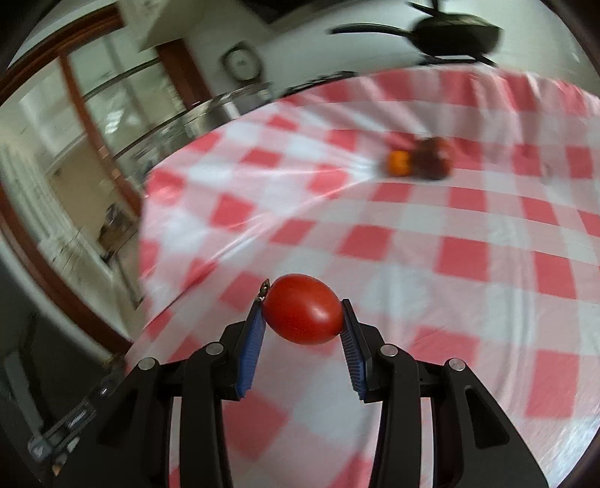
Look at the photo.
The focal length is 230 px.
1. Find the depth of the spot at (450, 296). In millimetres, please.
About 168 millimetres.
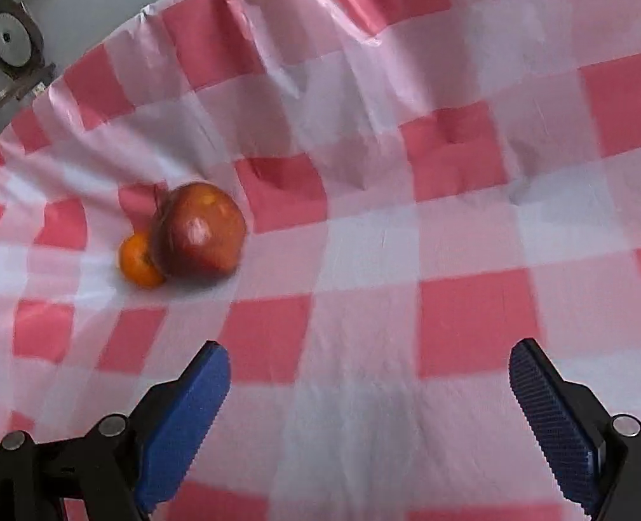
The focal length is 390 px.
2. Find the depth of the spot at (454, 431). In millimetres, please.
About 135 millimetres.
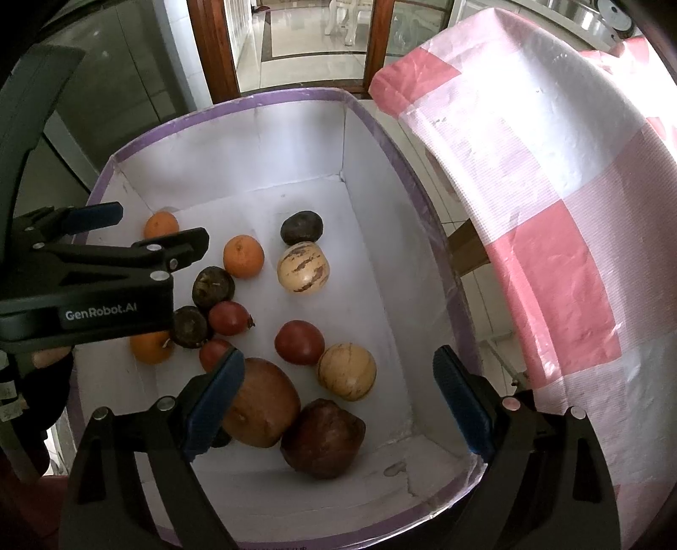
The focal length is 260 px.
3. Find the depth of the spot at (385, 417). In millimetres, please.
About 201 millimetres.
